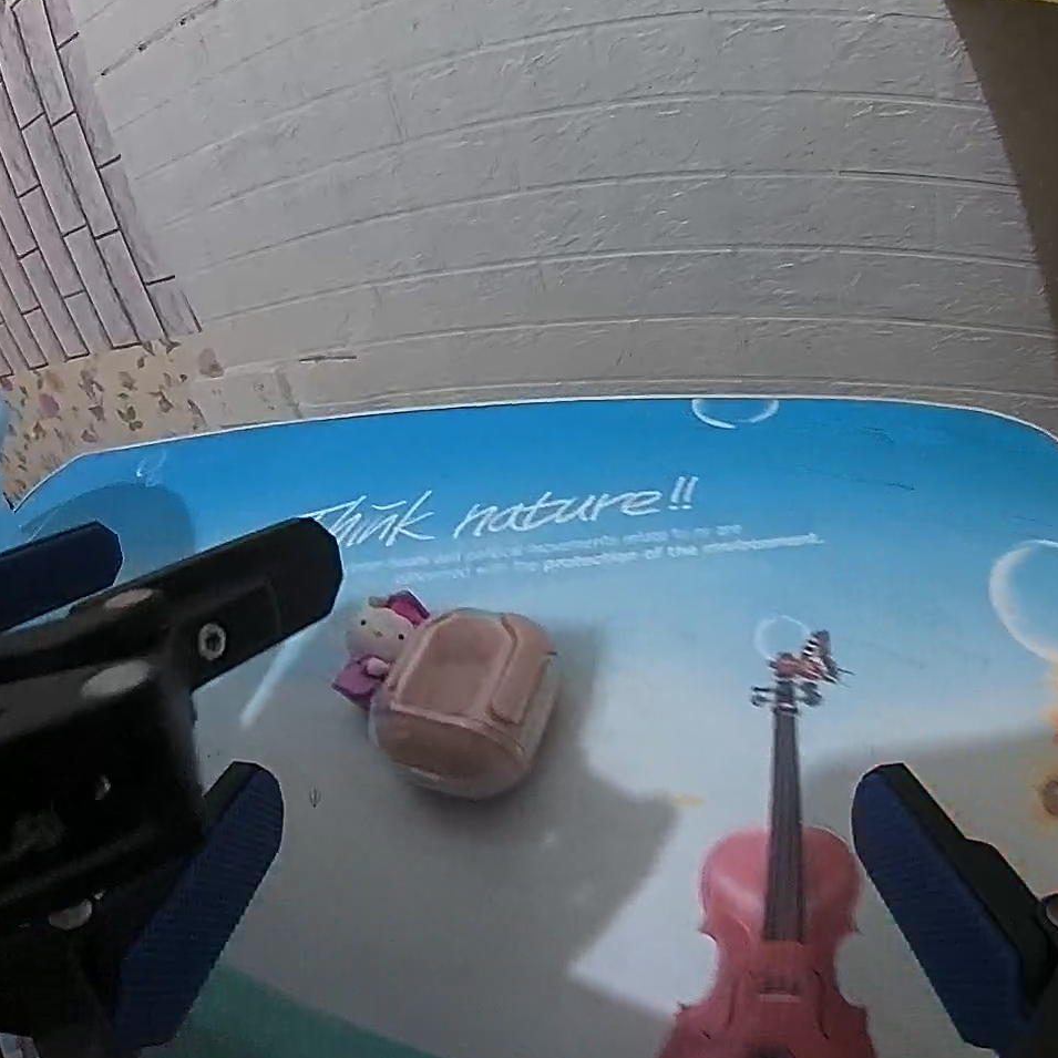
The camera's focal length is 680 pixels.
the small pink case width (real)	3.9 centimetres
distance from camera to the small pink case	14.9 centimetres
